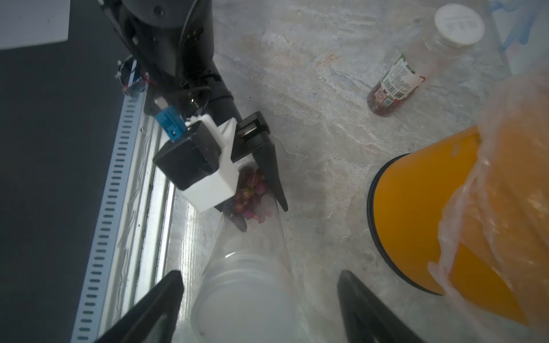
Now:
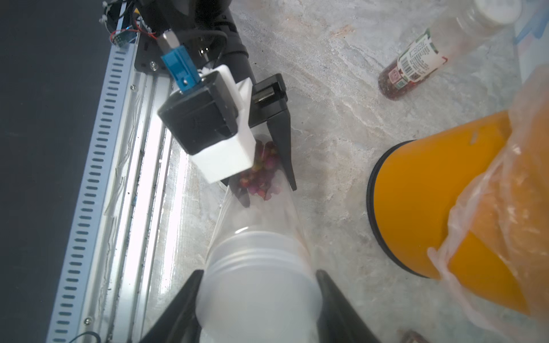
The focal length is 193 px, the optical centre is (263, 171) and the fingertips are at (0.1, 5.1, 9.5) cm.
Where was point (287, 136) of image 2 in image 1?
[273, 163]
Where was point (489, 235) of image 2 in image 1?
[479, 247]
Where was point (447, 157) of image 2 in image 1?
[433, 169]
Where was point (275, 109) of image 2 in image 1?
[258, 141]
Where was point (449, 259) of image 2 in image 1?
[448, 273]
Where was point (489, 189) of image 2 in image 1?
[470, 201]
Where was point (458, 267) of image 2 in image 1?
[459, 282]
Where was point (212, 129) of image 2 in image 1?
[197, 168]
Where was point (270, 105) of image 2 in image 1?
[254, 138]
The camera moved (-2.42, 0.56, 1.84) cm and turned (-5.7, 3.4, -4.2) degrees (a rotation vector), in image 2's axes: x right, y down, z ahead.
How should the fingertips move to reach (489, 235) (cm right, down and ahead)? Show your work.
Match in image 1: (479, 247)
Lens distortion: small
With the camera's turn undone = (479, 247) rotated by (5.7, -3.4, 4.2) degrees = (443, 235)
Parallax in x = 443 - 489 = -46 px
Pixels from centre = 443 - 263 = 180 px
Depth = (focal length * move right - pixels from centre * move ahead) / parallax = (193 * (-2.42) - 180 * 1.84) / (-46) = (-467.06 - 331.2) / (-46) = -798.26 / (-46) = 17.4 cm
Right of the camera ≈ 20.6 cm
Down from the camera ≈ 5.4 cm
From the fingertips = (right, down, depth) - fingertips = (20.6, 5.4, 17.4) - (0.1, 5.1, 9.5) = (20.5, 0.3, 7.9) cm
Between the fingers? no
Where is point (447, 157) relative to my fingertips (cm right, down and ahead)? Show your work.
Match in image 1: (433, 169)
Lens distortion: small
With the camera's turn undone = (433, 169) rotated by (5.7, -3.4, 4.2) degrees = (414, 162)
Parallax in x = 414 - 447 = -33 px
Pixels from centre = 414 - 263 = 151 px
Depth = (focal length * move right - pixels from centre * move ahead) / parallax = (193 * (-2.42) - 151 * 1.84) / (-33) = (-467.06 - 277.84) / (-33) = -744.9 / (-33) = 22.6 cm
Right of the camera ≈ 21.8 cm
Down from the camera ≈ -1.6 cm
From the fingertips = (right, down, depth) - fingertips = (21.8, -1.6, 22.6) - (0.1, 5.1, 9.5) = (21.7, -6.7, 13.1) cm
Between the fingers? no
